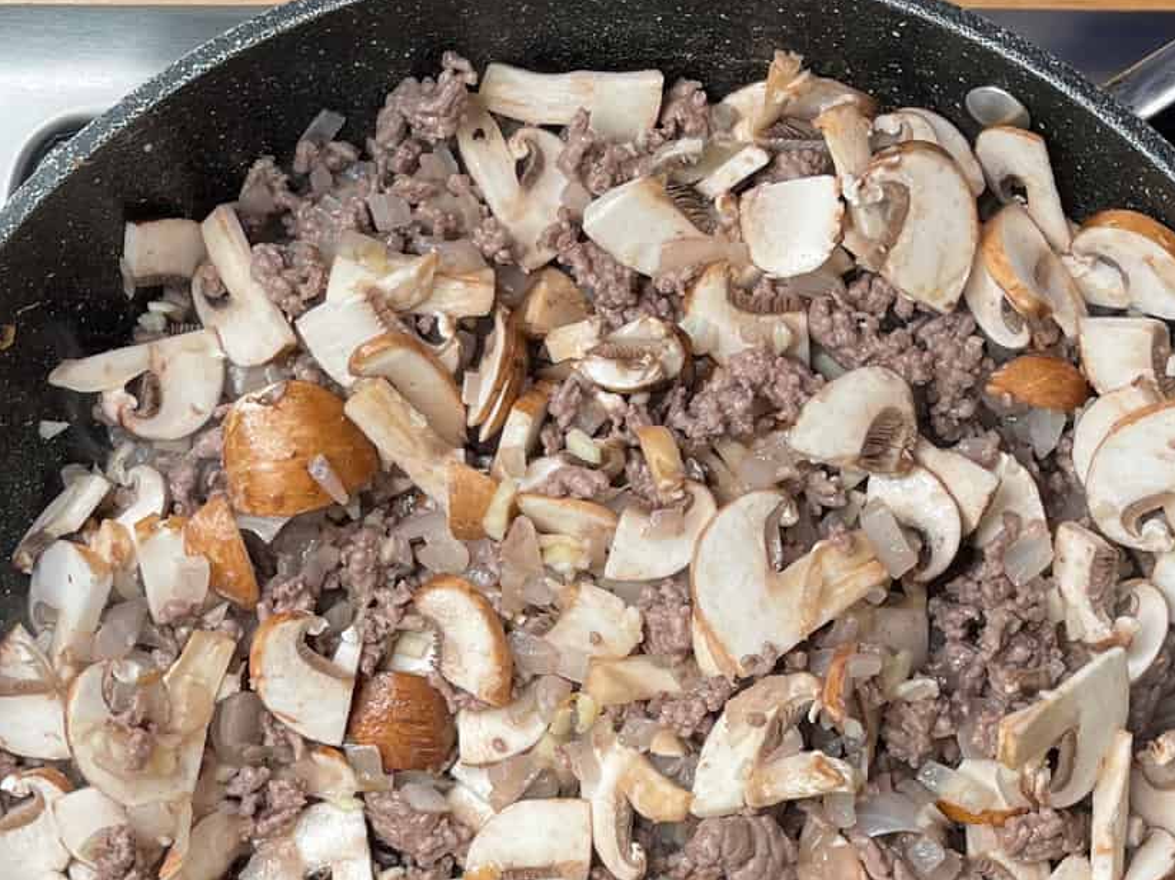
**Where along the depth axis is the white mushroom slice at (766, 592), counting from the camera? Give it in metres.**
0.481

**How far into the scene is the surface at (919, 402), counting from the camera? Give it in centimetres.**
50.5

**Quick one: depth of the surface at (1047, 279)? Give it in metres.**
0.502

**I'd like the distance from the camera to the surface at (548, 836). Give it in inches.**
19.4

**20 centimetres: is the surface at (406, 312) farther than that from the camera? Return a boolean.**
True

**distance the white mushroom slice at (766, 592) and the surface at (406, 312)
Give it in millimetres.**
92

